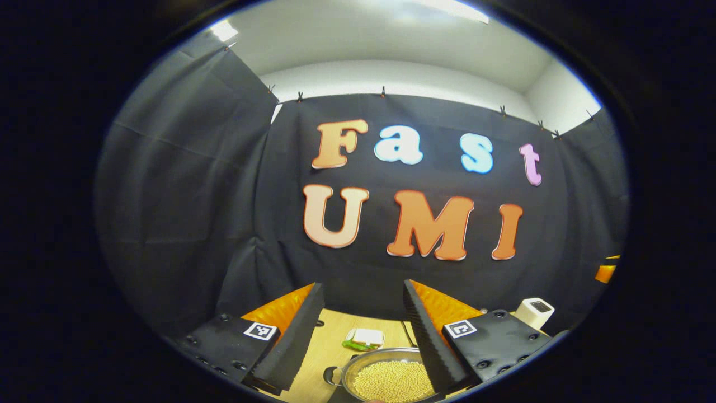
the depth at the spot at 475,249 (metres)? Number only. 0.616
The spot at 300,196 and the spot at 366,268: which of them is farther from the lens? spot at 300,196
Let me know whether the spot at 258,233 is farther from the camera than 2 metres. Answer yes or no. no
